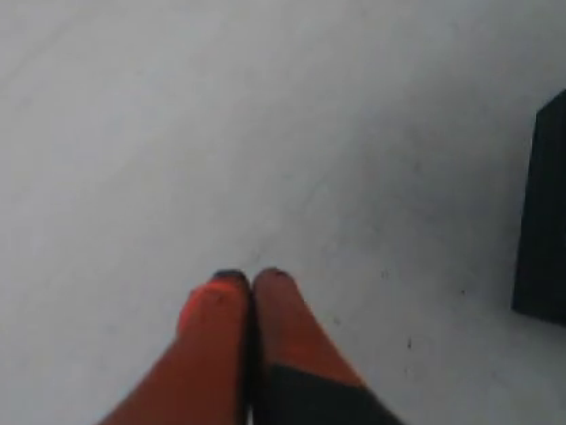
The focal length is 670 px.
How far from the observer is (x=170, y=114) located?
256 mm

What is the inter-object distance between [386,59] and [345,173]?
0.055m

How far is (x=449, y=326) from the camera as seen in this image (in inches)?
9.70

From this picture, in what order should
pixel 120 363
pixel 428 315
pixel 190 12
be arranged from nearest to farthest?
1. pixel 120 363
2. pixel 428 315
3. pixel 190 12

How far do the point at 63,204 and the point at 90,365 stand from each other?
0.187 feet

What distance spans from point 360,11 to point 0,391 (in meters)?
0.199

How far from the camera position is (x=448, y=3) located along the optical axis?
28.9 centimetres

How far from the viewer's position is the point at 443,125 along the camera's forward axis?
0.270 m

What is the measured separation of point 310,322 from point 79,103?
18.2cm

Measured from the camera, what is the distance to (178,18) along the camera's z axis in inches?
10.58

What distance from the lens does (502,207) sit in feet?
0.863

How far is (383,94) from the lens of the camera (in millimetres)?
271

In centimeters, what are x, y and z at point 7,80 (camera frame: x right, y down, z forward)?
(-10.6, -5.1, 25.0)

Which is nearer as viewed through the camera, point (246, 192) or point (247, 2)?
point (246, 192)

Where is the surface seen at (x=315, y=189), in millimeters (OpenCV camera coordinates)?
(12, -9, 255)

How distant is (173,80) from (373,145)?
0.274ft

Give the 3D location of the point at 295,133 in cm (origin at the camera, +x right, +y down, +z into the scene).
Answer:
(0.5, -3.1, 26.0)

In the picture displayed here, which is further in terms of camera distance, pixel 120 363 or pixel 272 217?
pixel 272 217

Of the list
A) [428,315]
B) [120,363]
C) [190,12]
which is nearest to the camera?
[120,363]

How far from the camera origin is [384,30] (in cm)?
28.0

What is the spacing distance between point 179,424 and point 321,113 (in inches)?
7.98

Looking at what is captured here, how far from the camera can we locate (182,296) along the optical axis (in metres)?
0.235
